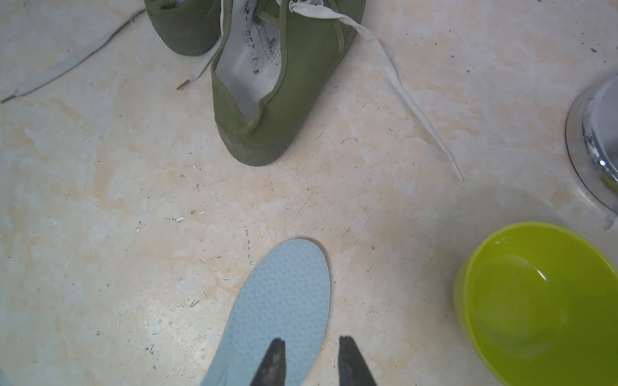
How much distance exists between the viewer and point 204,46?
292 mm

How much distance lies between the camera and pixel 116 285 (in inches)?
9.60

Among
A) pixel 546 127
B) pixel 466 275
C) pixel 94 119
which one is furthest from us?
pixel 94 119

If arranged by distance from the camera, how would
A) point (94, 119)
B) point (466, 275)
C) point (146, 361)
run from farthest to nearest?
point (94, 119), point (146, 361), point (466, 275)

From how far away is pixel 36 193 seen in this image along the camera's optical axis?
0.27m

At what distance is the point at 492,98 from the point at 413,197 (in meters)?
0.13

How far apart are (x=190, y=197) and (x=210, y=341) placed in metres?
0.12

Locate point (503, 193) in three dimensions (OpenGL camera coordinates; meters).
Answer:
(0.184, 0.000, -0.241)

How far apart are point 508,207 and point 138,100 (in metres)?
0.39

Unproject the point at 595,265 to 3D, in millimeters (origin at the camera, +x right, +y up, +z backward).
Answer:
(205, -48, -180)

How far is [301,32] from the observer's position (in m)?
0.23

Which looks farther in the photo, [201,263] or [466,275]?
[201,263]

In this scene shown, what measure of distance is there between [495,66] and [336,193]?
21.5cm

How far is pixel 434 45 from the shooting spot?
0.28 metres

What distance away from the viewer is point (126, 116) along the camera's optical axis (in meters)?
0.29

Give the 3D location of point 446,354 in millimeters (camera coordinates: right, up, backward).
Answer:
(114, -125, -213)

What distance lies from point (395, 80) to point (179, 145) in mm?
235

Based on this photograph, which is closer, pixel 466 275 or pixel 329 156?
pixel 466 275

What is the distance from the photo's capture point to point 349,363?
0.08 m

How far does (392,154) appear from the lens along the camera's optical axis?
25.7cm

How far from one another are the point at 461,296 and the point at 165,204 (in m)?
0.27

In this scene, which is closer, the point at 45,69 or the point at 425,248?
the point at 425,248

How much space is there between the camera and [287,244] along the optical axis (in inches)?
9.38
